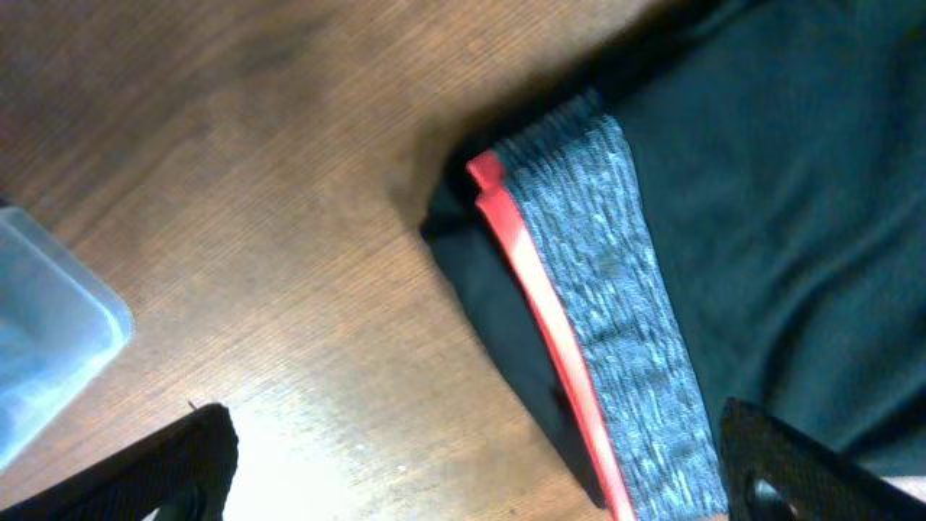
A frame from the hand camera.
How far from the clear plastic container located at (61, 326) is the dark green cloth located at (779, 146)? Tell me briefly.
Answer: Somewhere around 0.273m.
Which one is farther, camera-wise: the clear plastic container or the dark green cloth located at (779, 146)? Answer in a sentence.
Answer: It's the clear plastic container.
